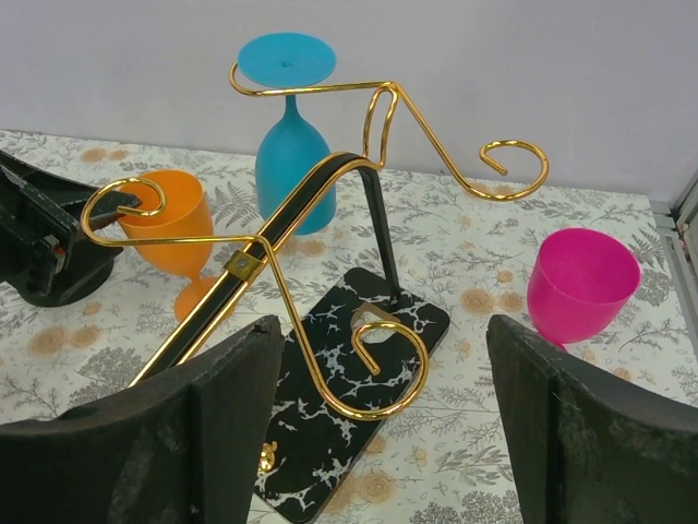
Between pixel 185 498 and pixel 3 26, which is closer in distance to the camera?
pixel 185 498

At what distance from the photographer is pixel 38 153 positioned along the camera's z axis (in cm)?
80.1

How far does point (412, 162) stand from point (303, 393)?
15.80 inches

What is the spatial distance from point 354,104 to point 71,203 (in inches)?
15.34

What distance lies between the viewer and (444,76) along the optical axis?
0.605 metres

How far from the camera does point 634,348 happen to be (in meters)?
0.502

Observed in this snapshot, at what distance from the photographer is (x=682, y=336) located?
1.662ft

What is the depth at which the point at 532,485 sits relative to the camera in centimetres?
10.3

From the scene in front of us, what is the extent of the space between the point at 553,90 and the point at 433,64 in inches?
6.19

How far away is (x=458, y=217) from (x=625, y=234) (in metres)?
0.228

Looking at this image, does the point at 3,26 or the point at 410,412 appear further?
the point at 3,26

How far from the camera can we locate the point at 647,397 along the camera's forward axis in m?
0.077

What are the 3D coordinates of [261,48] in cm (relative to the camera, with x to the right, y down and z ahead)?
(-6.8, -16.8, 37.9)

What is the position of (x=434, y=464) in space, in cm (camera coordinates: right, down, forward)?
(8.2, 19.2, 43.8)

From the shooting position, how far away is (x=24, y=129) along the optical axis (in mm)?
839

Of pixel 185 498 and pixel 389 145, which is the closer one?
pixel 185 498

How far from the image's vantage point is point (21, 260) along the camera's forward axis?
40.0 cm
